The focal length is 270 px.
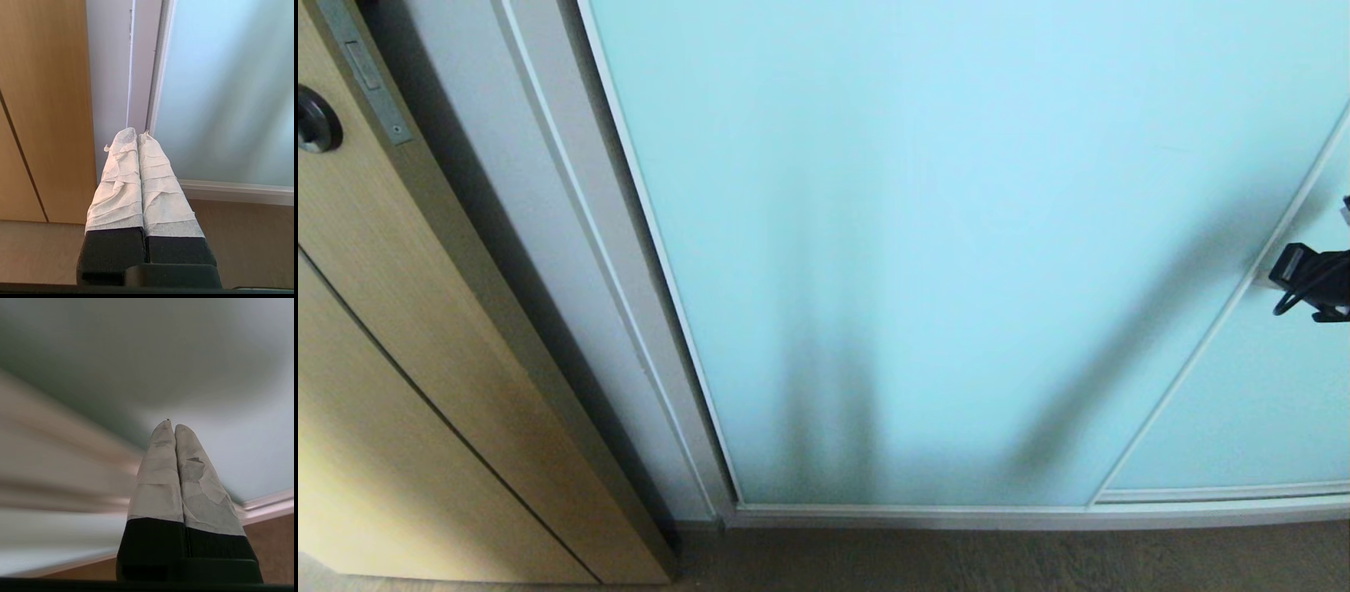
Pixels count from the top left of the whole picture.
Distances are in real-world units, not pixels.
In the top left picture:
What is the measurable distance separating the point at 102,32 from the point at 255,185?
0.70 metres

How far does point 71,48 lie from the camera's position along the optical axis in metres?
0.39

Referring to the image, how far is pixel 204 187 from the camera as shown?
91.4cm

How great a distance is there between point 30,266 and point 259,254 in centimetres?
68.3

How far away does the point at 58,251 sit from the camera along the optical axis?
773mm

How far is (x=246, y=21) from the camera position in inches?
20.99

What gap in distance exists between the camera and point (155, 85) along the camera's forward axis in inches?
24.48

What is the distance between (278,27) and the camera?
0.55 m

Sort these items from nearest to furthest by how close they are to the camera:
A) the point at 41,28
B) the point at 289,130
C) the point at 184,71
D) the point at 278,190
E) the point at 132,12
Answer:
the point at 41,28 < the point at 132,12 < the point at 184,71 < the point at 289,130 < the point at 278,190

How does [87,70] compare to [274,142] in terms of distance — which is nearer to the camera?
[87,70]

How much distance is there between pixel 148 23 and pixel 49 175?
400 millimetres

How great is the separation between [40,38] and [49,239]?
0.63 m

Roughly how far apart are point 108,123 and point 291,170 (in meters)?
0.58

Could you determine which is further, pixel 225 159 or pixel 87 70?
pixel 225 159

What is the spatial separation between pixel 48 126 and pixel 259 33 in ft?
1.47

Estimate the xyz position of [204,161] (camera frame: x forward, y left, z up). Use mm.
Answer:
(830, -168, -42)

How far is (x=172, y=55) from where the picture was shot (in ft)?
1.89

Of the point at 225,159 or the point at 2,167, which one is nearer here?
the point at 2,167

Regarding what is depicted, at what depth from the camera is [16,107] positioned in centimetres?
45.9

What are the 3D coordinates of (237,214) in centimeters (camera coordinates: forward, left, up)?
(93.3, -29.4, -22.5)

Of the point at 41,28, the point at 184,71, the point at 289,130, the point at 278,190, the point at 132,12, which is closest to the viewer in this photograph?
the point at 41,28

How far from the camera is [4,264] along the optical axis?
725mm

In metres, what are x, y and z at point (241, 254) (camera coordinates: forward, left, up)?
(0.841, -0.281, -0.323)
